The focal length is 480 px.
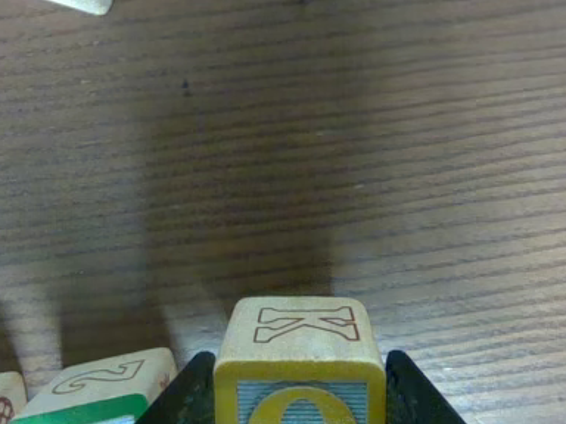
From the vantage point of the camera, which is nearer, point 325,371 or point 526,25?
point 325,371

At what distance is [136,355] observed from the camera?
127 mm

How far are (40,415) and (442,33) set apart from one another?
134 mm

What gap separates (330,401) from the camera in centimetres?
7.9

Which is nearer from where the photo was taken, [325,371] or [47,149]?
[325,371]

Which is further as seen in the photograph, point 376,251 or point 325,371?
point 376,251

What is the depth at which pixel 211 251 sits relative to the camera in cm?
12.9

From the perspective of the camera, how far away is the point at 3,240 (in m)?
0.126

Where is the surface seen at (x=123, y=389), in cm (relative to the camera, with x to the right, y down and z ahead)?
(-3.5, 3.9, 10.4)

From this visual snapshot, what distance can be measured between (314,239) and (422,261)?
31 mm

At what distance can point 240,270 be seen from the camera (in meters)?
0.130

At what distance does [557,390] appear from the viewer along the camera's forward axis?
0.138m

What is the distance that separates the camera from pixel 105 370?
120 millimetres

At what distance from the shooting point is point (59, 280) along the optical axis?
0.127m

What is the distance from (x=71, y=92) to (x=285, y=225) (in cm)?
6.6

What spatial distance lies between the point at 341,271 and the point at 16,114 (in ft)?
0.311

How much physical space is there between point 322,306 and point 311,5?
7.9 centimetres

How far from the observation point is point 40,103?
4.89 inches

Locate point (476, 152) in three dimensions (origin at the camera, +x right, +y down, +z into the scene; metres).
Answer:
(0.054, -0.017, 0.132)

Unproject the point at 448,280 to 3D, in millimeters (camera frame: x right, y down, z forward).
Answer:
(47, 19, 134)

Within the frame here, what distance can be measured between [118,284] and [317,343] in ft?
0.217
